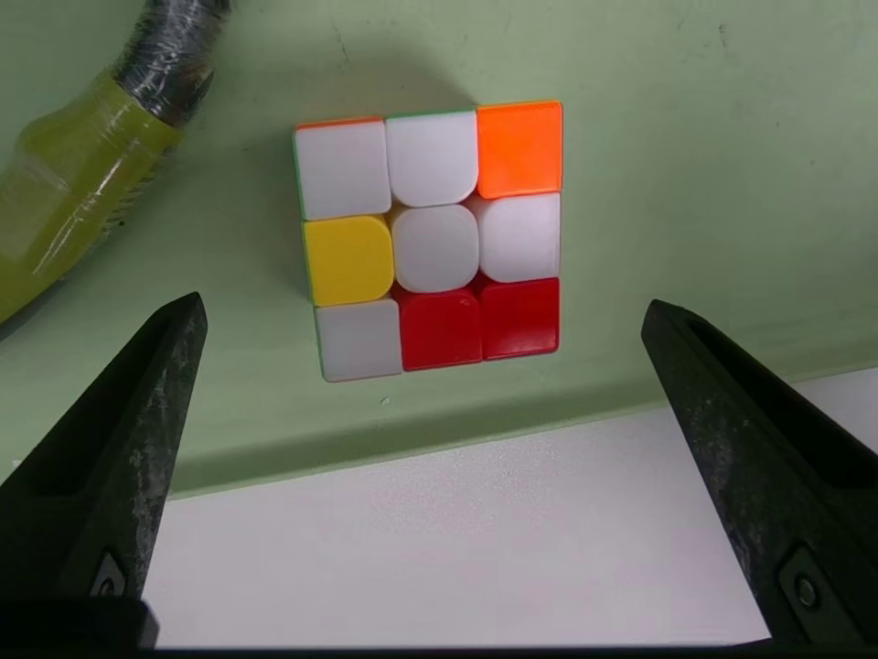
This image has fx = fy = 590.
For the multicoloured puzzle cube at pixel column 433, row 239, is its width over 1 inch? Yes.
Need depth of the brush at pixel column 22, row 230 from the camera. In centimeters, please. 13.8
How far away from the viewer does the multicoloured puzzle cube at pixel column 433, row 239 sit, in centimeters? 12.3
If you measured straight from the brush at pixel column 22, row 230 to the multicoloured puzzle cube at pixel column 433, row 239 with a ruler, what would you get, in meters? 0.096
